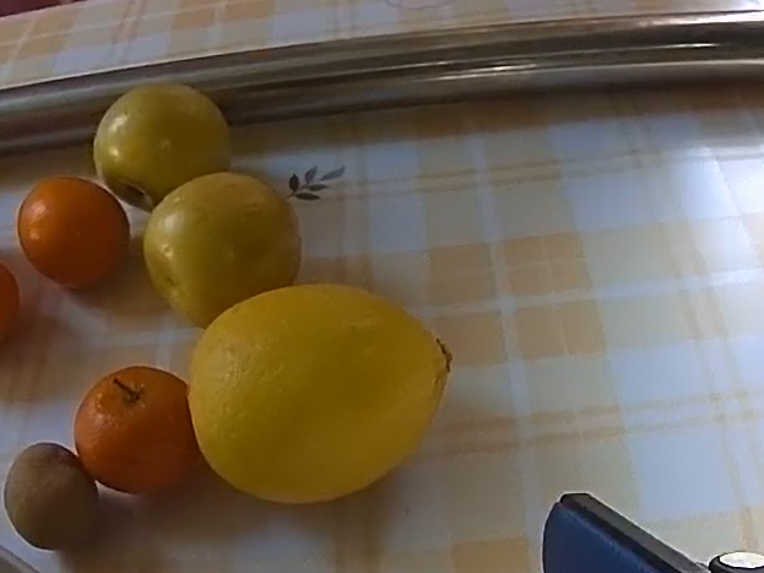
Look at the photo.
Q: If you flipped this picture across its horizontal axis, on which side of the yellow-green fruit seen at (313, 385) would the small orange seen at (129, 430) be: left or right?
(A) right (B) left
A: B
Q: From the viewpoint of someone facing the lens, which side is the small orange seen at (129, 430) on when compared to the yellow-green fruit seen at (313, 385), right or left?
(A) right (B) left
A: A
